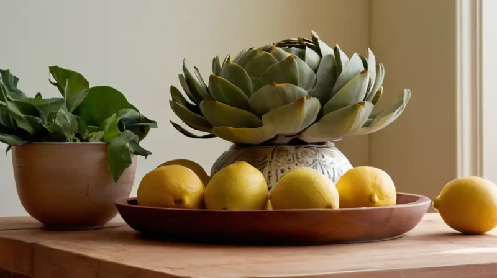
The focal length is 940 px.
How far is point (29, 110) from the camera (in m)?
1.104
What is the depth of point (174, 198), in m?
1.008
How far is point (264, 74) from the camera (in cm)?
106.6
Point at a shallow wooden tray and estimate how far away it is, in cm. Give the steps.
Pixel: (277, 223)
Edges: (128, 223), (421, 218)
Apparent span = √((421 − 128)² + (223 − 218)²) = 293 px
Real span ≈ 29.8 cm
Depth = focal length × real span ÷ apparent span = 940 × 29.8 ÷ 293 = 95.6 cm
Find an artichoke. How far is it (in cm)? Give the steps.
Pixel: (285, 95)
Edges: (169, 100), (408, 91)
Apparent span = √((408 − 169)² + (100 − 91)²) = 239 px
Real span ≈ 27.4 cm
Depth = focal length × real span ÷ apparent span = 940 × 27.4 ÷ 239 = 107.8 cm
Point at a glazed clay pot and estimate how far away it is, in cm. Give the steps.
Pixel: (286, 159)
Edges: (215, 161), (351, 164)
Apparent span = √((351 − 215)² + (164 − 161)²) = 136 px
Real span ≈ 16.0 cm
Depth = focal length × real span ÷ apparent span = 940 × 16.0 ÷ 136 = 110.6 cm
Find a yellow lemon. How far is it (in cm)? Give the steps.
Pixel: (304, 191)
Edges: (269, 192), (337, 191)
Apparent span = √((337 − 269)² + (192 − 191)²) = 68 px
Real span ≈ 7.0 cm
Depth = focal length × real span ÷ apparent span = 940 × 7.0 ÷ 68 = 96.8 cm
